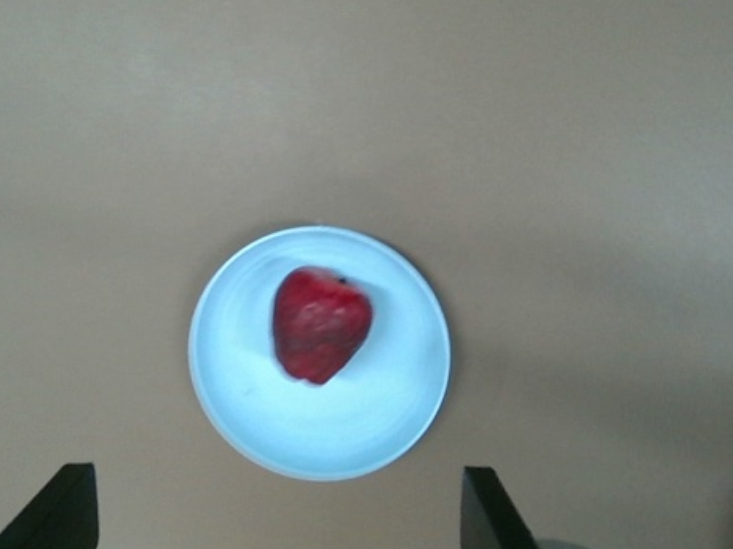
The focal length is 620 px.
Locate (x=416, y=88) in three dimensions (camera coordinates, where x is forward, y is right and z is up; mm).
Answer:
(456, 36, 136)

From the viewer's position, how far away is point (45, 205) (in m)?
0.48

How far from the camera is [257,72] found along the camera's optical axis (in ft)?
1.50

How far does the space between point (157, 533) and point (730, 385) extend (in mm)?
478

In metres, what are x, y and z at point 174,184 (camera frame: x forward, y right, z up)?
(0.476, -0.151, 0.071)

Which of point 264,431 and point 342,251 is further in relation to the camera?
point 264,431

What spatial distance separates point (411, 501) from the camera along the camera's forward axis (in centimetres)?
51.0

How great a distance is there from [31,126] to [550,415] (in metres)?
0.47

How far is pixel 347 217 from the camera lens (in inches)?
18.67

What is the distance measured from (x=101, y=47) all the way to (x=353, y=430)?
1.178ft

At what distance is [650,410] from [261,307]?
309mm

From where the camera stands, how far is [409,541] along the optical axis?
51.6 centimetres

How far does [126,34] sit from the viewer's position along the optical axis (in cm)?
45.8

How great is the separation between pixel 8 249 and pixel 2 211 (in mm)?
32

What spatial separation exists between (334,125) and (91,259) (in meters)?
0.23

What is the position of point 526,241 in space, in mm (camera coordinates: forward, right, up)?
(470, 118, 24)

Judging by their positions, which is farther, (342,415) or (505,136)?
(342,415)

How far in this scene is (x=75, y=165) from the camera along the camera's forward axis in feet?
1.56

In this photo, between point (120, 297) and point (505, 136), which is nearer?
point (505, 136)

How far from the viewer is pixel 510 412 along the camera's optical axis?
49.3cm

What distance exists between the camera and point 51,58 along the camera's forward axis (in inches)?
18.25
